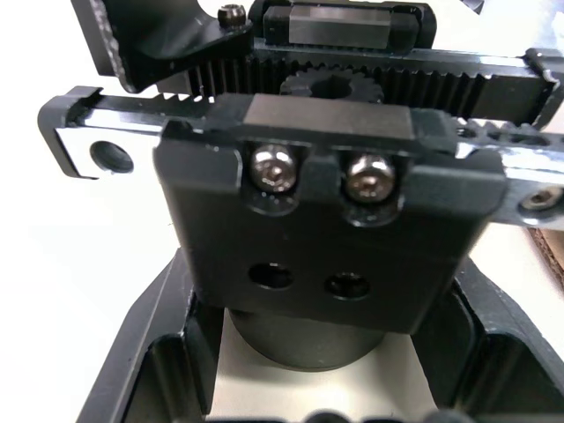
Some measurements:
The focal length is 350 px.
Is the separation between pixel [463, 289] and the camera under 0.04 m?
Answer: No
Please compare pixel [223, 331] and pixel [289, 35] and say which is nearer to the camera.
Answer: Pixel [289, 35] sits closer.
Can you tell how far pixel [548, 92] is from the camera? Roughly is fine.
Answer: 0.06 m or so.
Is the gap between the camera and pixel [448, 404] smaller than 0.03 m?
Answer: No
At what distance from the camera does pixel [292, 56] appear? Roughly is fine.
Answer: It's about 0.06 m away.
